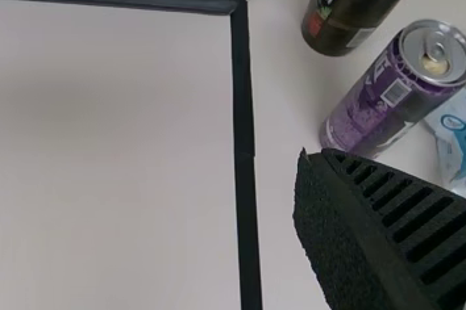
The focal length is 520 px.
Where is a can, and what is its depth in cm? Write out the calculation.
Pixel: (428, 61)
Endpoints: (368, 68), (424, 116)
Span in pixels = sqrt((424 - 368)^2 + (116 - 68)^2) = 74 px
Real span ≈ 5.3 cm
Depth = focal length * real span / span in pixels = 520 * 5.3 / 74 = 37.2 cm
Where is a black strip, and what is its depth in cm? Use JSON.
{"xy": [241, 66], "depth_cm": 51.8}
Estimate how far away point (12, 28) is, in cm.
51.7
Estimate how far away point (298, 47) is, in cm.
53.3
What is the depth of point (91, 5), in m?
0.54
